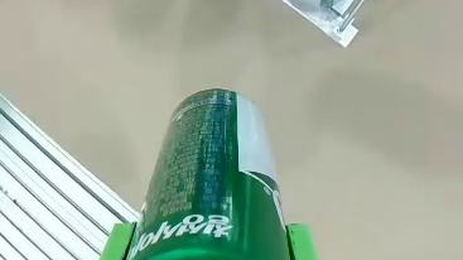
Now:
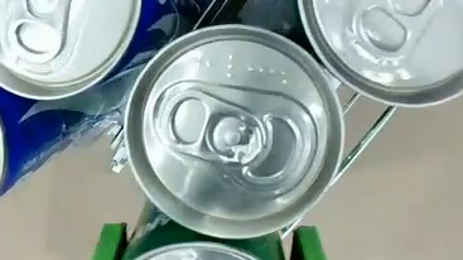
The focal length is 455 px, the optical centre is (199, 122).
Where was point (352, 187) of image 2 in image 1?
[416, 17]
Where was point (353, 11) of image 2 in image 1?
out of view
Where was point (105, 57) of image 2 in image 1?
out of view
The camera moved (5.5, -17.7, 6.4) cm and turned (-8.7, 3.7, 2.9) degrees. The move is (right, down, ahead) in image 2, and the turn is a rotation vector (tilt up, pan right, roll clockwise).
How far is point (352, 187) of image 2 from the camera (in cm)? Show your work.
Same point in image 1: (416, 17)
Lens distortion: too large to triangulate
Depth ~ 25.2 cm
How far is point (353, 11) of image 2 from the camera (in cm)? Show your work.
Same point in image 1: out of view, so can't triangulate
Depth ~ 9.6 cm
